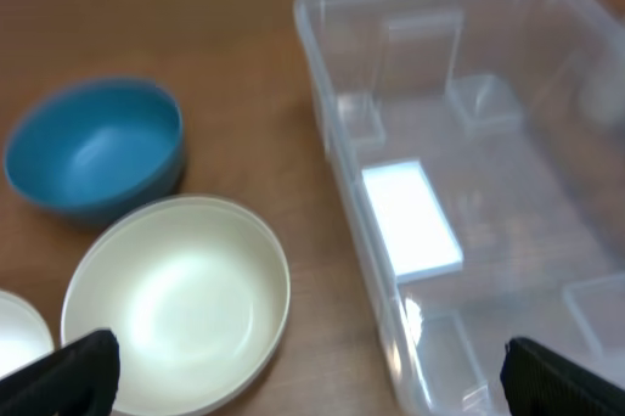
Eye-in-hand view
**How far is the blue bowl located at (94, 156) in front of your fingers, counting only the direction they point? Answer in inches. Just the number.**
14.0

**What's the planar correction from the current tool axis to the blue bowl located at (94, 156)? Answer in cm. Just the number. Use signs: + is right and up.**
-24.9, -6.8

